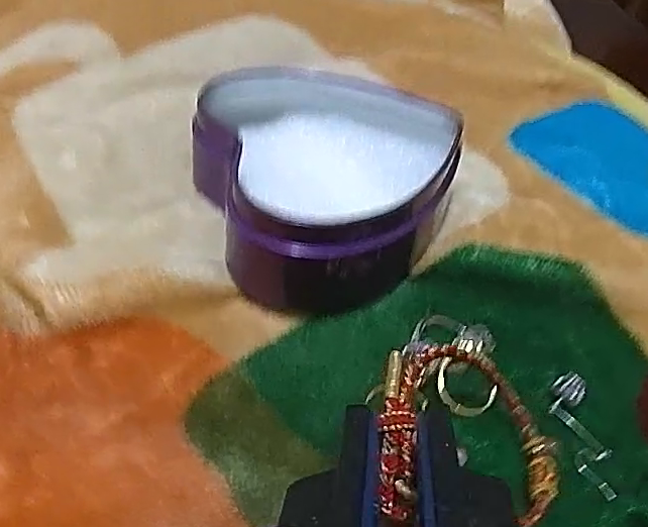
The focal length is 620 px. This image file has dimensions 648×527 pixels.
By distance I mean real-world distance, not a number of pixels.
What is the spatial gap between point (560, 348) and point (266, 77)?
15.5 cm

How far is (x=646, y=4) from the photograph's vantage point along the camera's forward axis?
72.53 inches

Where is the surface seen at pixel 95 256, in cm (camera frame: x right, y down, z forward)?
(-7.7, -0.2, 19.9)

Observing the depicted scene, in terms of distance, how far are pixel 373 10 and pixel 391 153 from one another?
0.499ft

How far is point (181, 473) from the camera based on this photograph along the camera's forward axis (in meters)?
0.136

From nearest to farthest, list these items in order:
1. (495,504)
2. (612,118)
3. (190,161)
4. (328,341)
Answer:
(495,504) < (328,341) < (190,161) < (612,118)

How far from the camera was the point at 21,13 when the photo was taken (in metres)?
0.270

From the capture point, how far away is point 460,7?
46.3 centimetres

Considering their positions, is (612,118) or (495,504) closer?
(495,504)

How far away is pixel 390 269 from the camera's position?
20.3 centimetres

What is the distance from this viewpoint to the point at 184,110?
10.33 inches

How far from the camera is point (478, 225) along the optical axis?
234mm

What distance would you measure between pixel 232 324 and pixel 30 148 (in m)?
0.113

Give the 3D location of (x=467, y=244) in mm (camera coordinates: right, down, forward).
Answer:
(51, -7, 215)

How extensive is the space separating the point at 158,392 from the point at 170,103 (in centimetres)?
14.4

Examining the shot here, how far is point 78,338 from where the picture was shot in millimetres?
177

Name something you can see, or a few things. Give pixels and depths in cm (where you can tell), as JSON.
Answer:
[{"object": "purple heart-shaped box", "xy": [330, 185], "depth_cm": 20.9}, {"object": "red-and-gold twisted bracelet", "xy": [401, 467]}]

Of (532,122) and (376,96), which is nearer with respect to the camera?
(376,96)
